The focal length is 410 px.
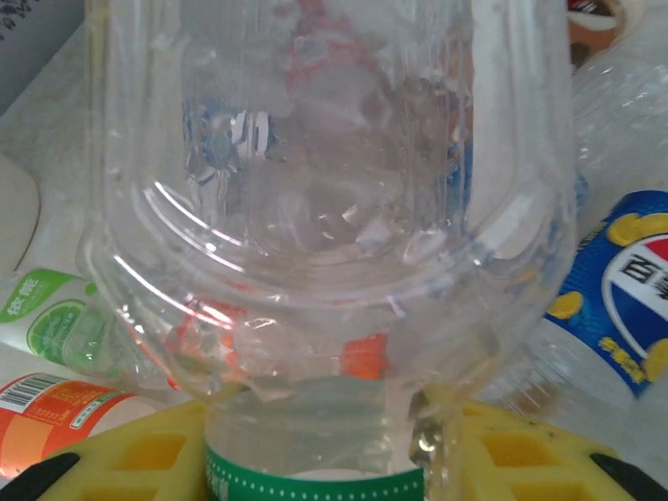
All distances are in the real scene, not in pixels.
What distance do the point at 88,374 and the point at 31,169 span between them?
32.4 centimetres

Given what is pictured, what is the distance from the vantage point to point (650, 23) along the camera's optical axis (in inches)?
11.02

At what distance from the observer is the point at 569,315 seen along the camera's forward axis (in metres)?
0.159

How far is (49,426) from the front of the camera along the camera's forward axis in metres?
0.213

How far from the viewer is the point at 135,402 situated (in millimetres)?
229

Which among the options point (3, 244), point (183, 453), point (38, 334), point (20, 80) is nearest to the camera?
point (183, 453)

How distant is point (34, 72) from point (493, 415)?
2.550 feet

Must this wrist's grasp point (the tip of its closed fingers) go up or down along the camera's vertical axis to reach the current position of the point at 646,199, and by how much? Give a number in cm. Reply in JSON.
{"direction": "up", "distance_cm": 5.9}

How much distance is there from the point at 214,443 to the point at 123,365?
22.0 cm

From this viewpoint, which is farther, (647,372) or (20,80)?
(20,80)

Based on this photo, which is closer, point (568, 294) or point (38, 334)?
point (568, 294)

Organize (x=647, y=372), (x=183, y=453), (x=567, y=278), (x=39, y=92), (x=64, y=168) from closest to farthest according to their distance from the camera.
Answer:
(x=183, y=453), (x=647, y=372), (x=567, y=278), (x=64, y=168), (x=39, y=92)

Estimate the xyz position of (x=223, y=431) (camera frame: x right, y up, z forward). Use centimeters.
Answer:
(-1.9, -3.0, 7.0)

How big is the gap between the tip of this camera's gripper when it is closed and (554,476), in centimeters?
4.7

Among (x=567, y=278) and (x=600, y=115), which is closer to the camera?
(x=567, y=278)

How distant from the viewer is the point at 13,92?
23.25 inches

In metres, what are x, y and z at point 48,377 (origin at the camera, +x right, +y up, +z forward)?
(-0.175, -0.075, 0.248)

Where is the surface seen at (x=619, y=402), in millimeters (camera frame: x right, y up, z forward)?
(122, -63, 174)

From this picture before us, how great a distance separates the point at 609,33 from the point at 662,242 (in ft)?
0.567

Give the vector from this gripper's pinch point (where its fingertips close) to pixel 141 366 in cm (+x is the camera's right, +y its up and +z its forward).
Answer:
(-12.3, -3.6, 16.7)

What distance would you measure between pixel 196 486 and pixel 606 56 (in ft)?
1.136

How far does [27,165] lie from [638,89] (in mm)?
576

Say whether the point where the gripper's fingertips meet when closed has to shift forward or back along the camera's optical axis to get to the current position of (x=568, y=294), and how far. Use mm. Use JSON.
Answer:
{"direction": "forward", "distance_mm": 72}

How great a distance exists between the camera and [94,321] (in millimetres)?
247

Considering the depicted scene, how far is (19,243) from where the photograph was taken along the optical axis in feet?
1.259

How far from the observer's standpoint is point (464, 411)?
3.04 inches

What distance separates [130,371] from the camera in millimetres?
258
